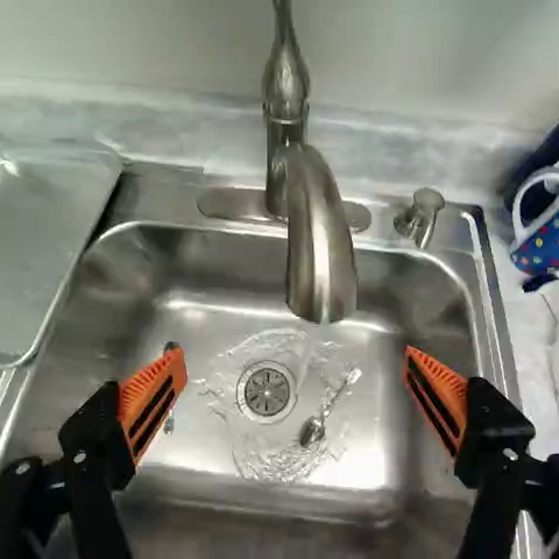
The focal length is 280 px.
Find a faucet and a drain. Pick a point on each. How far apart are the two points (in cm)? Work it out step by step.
Faucet: pixel (303, 197), depth ~ 18.2 cm
Drain: pixel (264, 395), depth ~ 53.3 cm
Gap in the image plane ~ 26.8 cm
Depth gap = 53.3 - 18.2 = 35.1 cm
Distance = sqrt(gap in the image plane**2 + depth gap**2) = sqrt(26.8**2 + 35.1**2) = 44.2 cm
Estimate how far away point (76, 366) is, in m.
0.39
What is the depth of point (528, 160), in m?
0.36
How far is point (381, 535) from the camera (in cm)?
41.2
